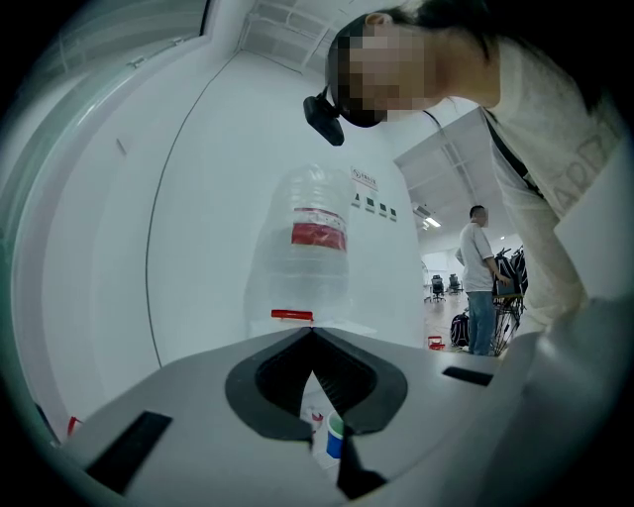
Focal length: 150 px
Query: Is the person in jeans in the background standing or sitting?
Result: Standing up
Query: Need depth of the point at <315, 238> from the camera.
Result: 0.373 m
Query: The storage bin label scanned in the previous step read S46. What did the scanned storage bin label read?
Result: The storage bin label read S46.
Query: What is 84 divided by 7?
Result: 84 divided by 7 is 12.
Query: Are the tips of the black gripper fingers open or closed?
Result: Closed, with the tips together
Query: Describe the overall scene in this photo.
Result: A wide-angle view shows a bright white indoor space with a large clear plastic bottle with a red and white label near a white wall. A person wearing dark headgear leans in from the upper right, and another person in a white top and jeans is farther back. Some office chairs can be seen in the distance.
